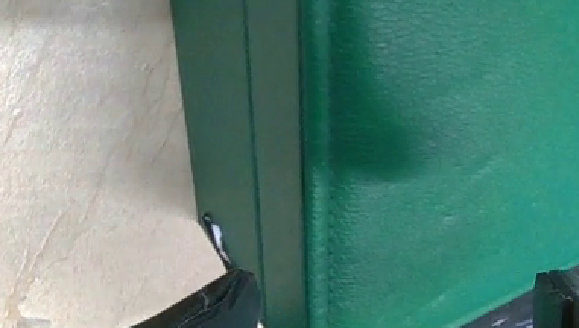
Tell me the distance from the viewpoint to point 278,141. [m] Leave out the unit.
0.154
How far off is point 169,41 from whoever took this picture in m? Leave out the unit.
0.213
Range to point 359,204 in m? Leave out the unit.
0.157
